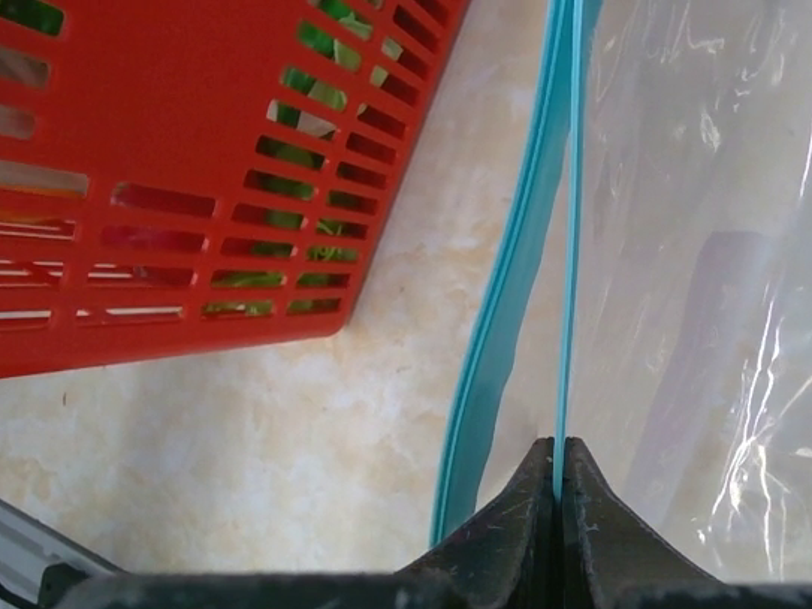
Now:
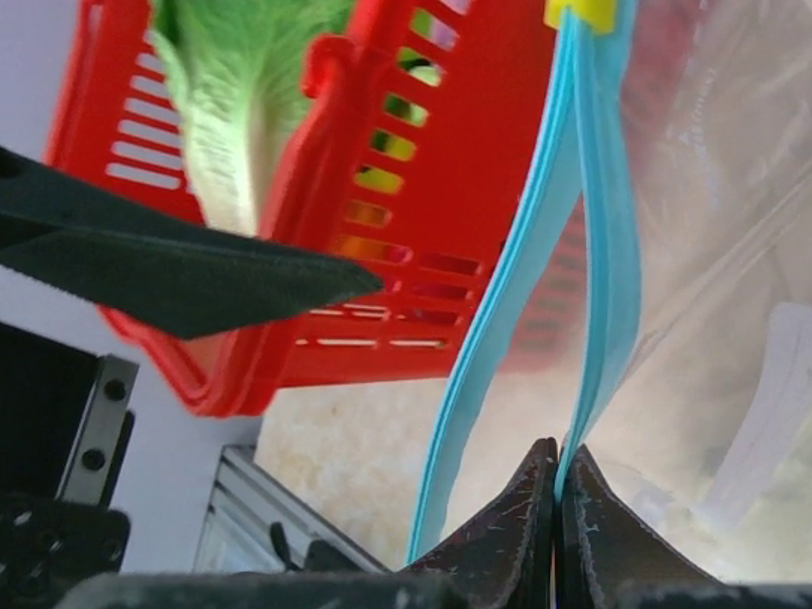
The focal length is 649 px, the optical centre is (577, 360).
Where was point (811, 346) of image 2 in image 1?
[640, 294]
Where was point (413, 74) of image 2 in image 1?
out of view
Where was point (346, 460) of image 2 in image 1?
[87, 459]
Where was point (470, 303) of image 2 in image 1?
[210, 255]
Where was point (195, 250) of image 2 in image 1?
moved
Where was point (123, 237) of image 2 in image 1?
moved
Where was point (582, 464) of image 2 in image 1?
on the gripper
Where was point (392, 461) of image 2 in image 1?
[149, 457]
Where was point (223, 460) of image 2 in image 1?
out of view
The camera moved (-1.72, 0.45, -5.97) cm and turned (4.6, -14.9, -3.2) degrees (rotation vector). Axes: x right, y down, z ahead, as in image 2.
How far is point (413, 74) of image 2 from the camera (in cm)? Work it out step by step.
Match in image 1: out of view, so can't triangulate
Estimated depth: about 27.5 cm
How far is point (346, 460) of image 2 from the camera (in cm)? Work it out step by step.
Match in image 1: (87, 459)
Lens distortion: too large to triangulate
Estimated depth: about 59.9 cm
